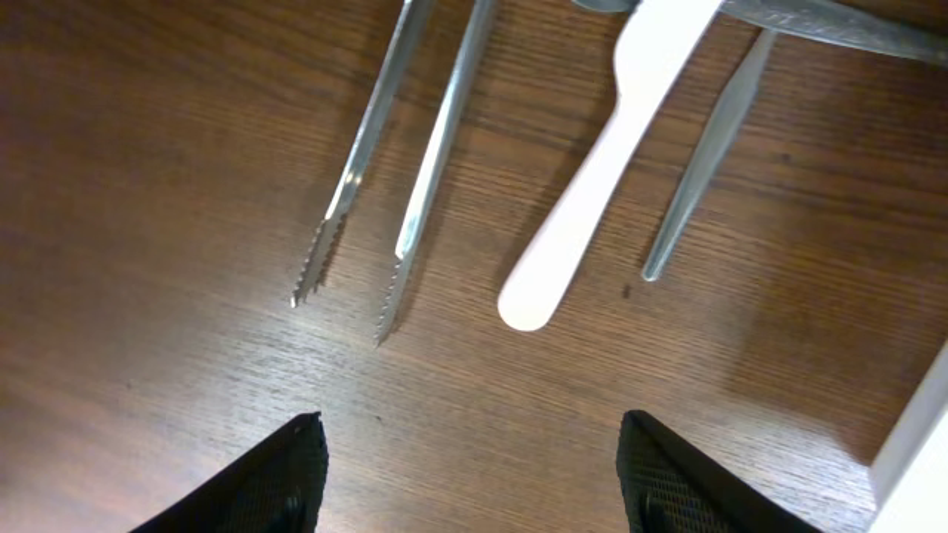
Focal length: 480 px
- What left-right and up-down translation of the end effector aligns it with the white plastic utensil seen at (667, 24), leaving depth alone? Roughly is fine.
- right by 64 mm, up by 75 mm
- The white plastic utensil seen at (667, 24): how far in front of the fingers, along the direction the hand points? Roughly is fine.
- 106 mm
